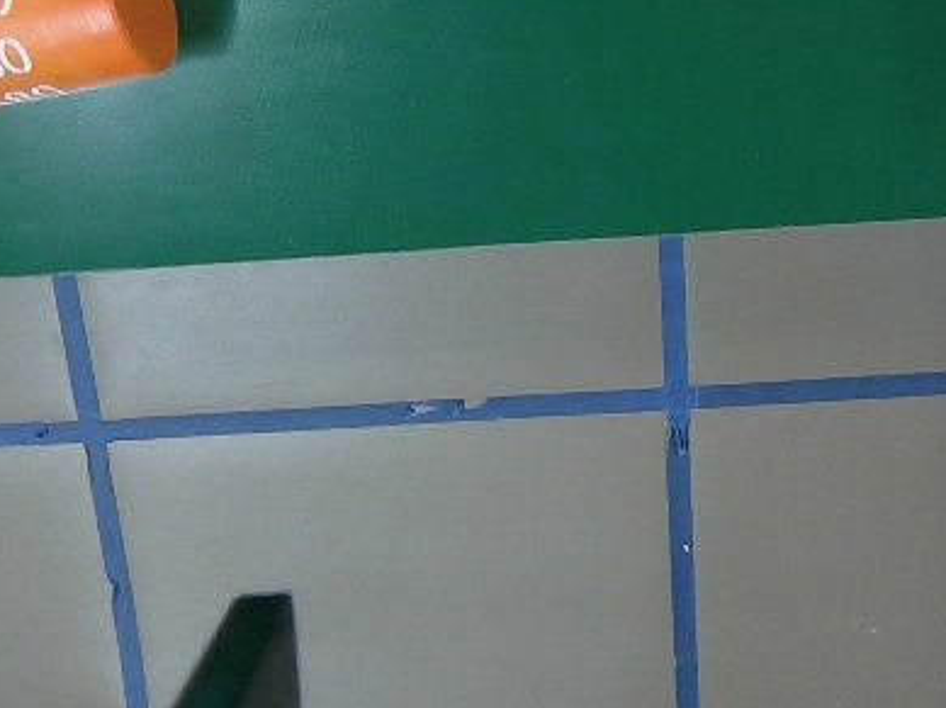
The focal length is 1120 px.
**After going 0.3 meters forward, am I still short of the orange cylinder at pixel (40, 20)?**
No.

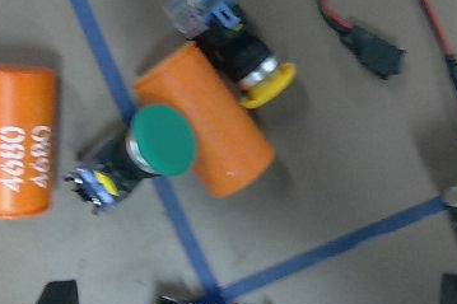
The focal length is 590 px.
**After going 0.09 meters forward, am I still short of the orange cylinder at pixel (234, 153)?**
Yes.

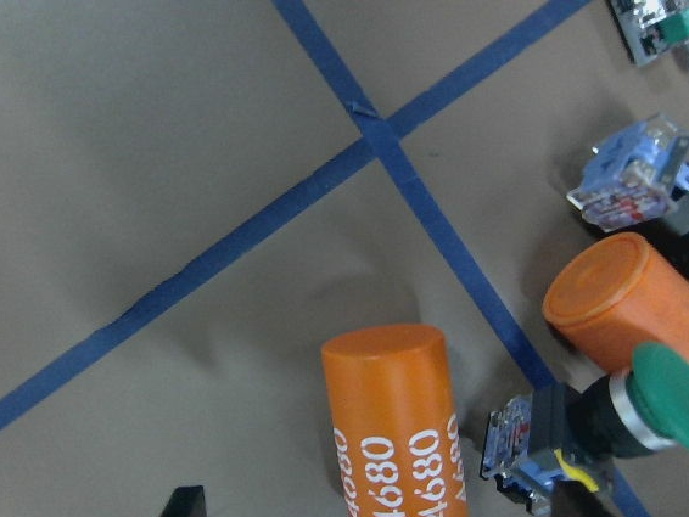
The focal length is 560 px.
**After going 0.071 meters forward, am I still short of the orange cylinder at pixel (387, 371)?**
No.

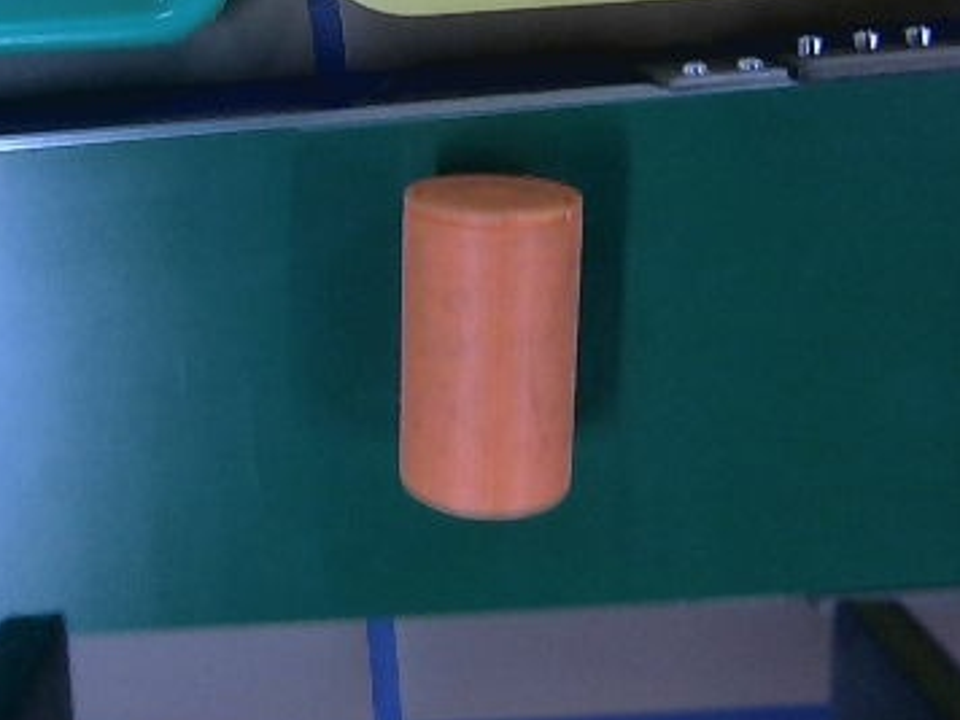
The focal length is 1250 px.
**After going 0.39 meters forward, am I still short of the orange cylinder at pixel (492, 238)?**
No.

